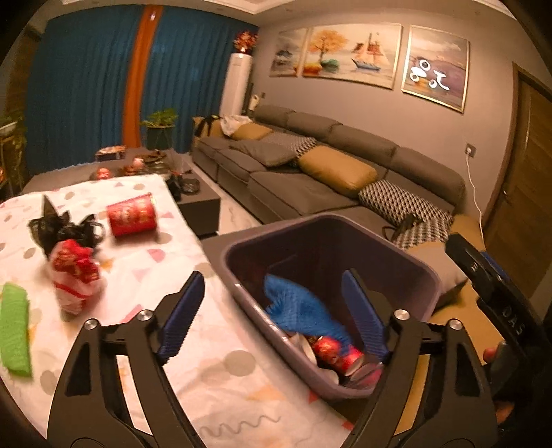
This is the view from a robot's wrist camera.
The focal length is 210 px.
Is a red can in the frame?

Yes.

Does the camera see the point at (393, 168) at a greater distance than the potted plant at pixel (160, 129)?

Yes.

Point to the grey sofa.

(310, 179)

